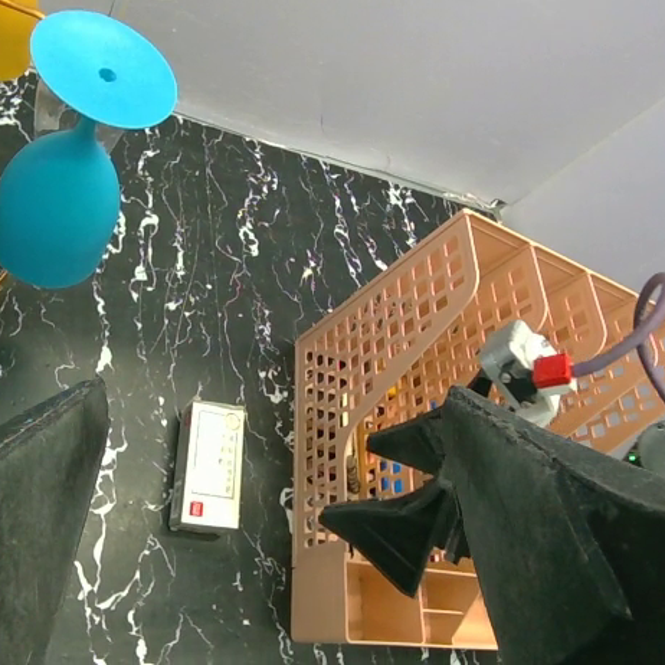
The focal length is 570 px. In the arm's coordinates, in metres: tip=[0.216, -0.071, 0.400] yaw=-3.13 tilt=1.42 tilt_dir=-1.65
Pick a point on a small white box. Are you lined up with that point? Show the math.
Small white box: at (210, 438)
Going straight down, the gripper lands at: (21, 559)
Offset right in the image ≈ 0.137 m
Offset up in the image ≈ 0.113 m
Image right, in the arm's axes = (cos(yaw), sin(yaw)) = (cos(-3.13), sin(-3.13)) = (-1.000, -0.012)
Image up, in the arm's axes = (-sin(yaw), cos(yaw)) = (0.012, -1.000)
Move = offset right · image right + offset up · image up = 0.137 · (-1.000, -0.012) + 0.113 · (0.012, -1.000) = (-0.136, -0.115) m
Goal = tip + move = (0.216, -0.071) + (-0.136, -0.115) = (0.080, -0.186) m
Length of the move = √((-0.136)² + (-0.115)²) = 0.178 m
Lined up (within 0.02 m)? 0.178 ≥ 0.02, so no
